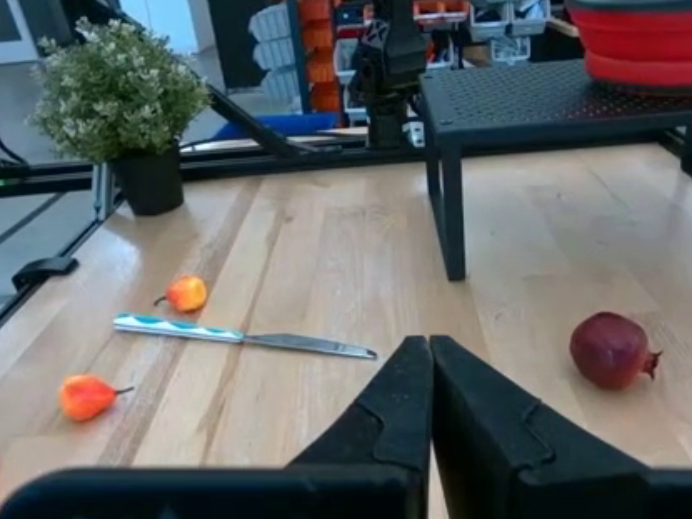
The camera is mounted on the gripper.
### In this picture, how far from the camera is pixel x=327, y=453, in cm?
6.0 centimetres

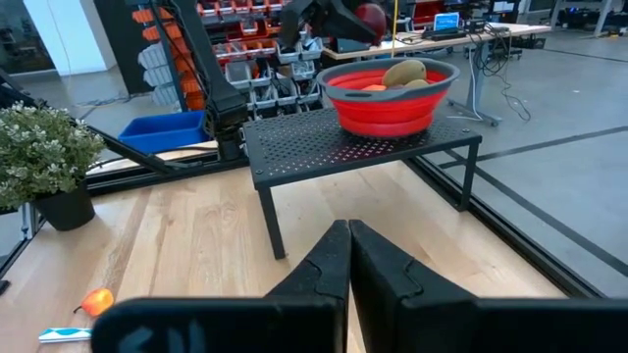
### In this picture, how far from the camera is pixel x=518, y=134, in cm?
264.5 centimetres

